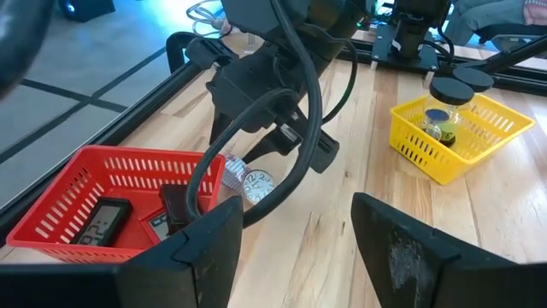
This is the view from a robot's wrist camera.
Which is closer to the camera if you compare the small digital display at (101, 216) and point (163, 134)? The small digital display at (101, 216)
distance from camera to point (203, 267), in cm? Around 6.2 centimetres
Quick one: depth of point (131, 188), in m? Around 0.309 metres
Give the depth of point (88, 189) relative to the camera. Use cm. Around 28.3 centimetres
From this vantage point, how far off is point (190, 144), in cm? Around 37.8 centimetres
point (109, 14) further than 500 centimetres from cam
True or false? False
